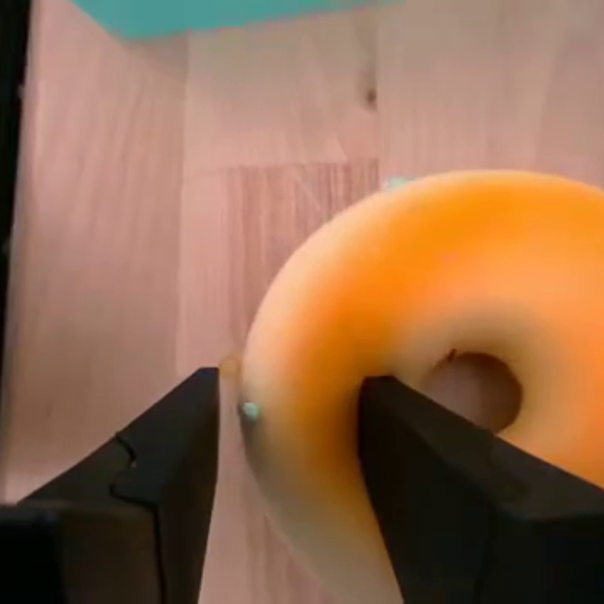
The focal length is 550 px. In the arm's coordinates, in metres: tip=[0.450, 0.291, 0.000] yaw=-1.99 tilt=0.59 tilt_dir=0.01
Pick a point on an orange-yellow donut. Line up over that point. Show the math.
Orange-yellow donut: at (514, 319)
Spot straight below the gripper: (294, 390)
Gap right in the image ~ 0.039 m
Gap up in the image ~ 0.012 m
Image right, in the arm's axes = (cos(yaw), sin(yaw)) = (cos(-1.99), sin(-1.99)) = (-0.407, -0.913)
Image up, in the arm's axes = (-sin(yaw), cos(yaw)) = (0.913, -0.407)
Move = gap right * image right + gap up * image up = 0.039 * (-0.407, -0.913) + 0.012 * (0.913, -0.407) = (-0.005, -0.040) m
New position = tip + move = (0.450, 0.291) + (-0.005, -0.040) = (0.445, 0.251) m
Distance to move = sqrt((-0.005)**2 + (-0.040)**2) = 0.040 m
Already lined up (within 0.02 m)? 0.040 >= 0.02, so no
